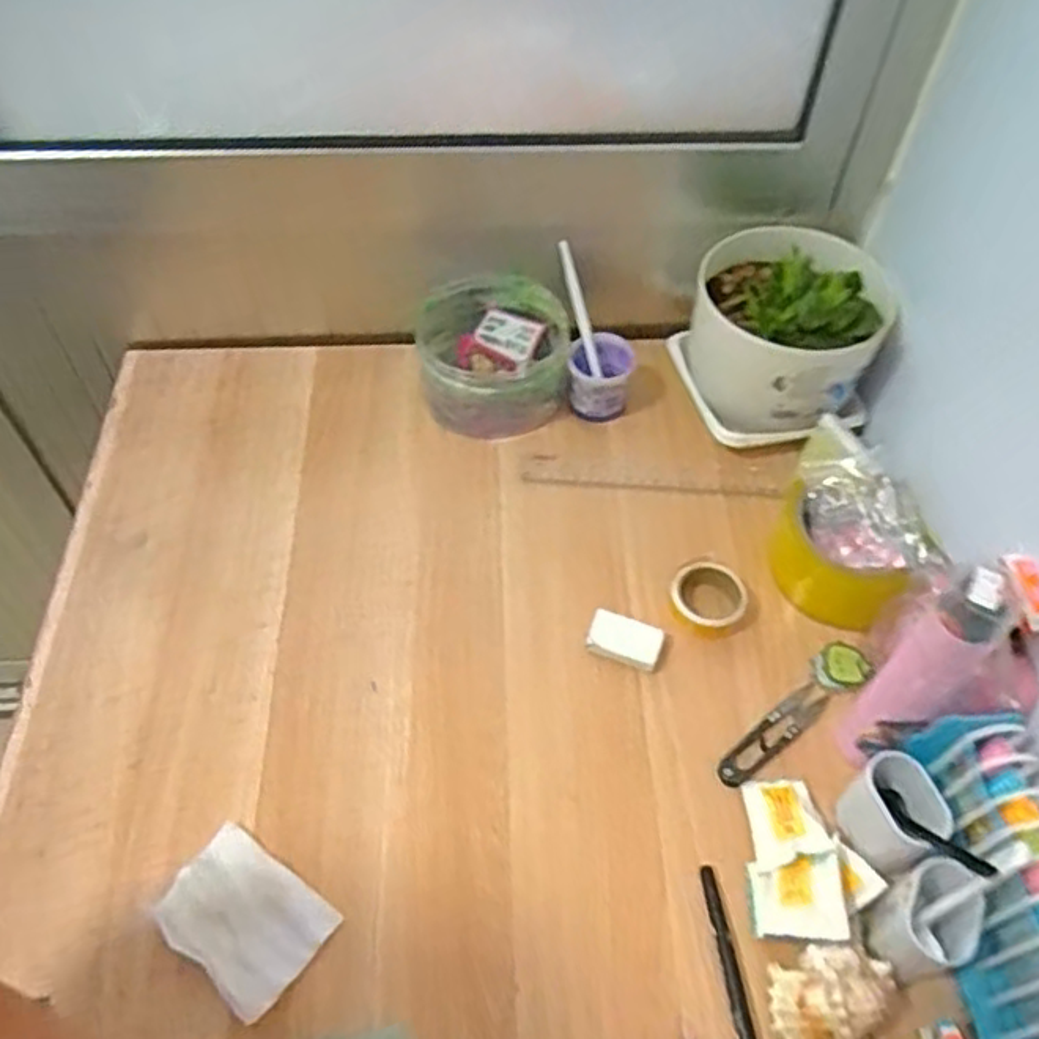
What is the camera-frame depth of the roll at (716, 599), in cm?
60.6
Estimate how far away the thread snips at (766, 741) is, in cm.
56.2
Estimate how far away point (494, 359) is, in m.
0.678
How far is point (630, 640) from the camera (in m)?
0.588
